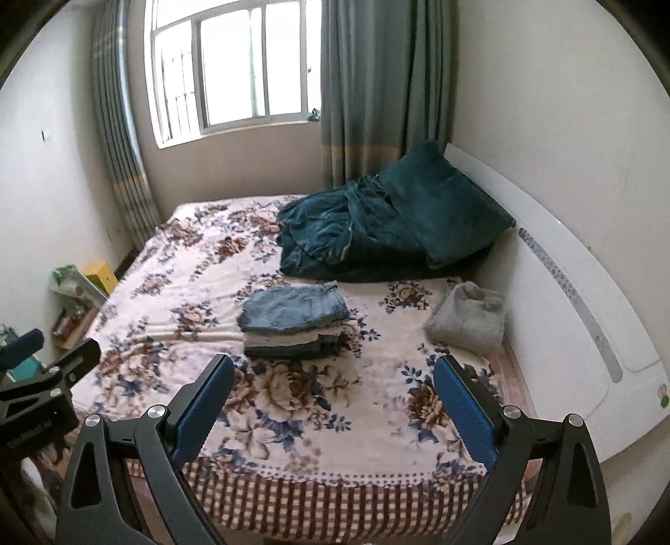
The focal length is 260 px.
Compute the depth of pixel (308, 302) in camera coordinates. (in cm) Roughly 76.3 centimeters from the viewpoint.
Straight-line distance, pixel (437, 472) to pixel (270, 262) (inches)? Straight line: 40.6 inches.
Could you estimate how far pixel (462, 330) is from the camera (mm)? Around 786 millimeters.
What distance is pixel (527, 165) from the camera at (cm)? Somewhere near 74.0 centimeters.
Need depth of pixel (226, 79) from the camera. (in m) 1.365 meters or so.
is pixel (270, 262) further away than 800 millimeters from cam Yes.
